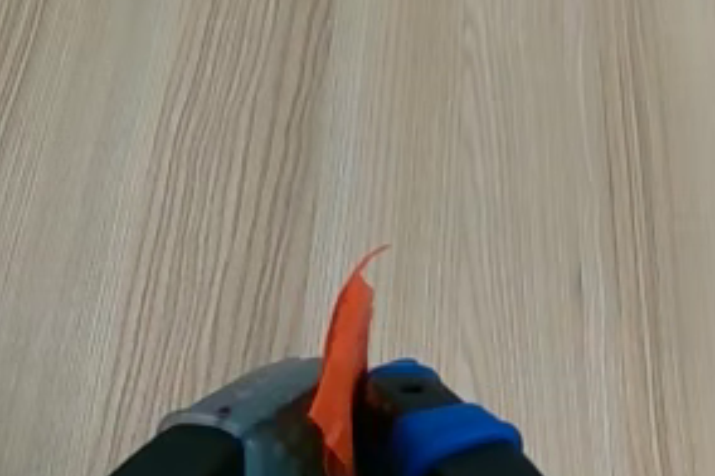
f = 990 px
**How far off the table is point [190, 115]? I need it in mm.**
0 mm

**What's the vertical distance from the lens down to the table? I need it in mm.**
402 mm

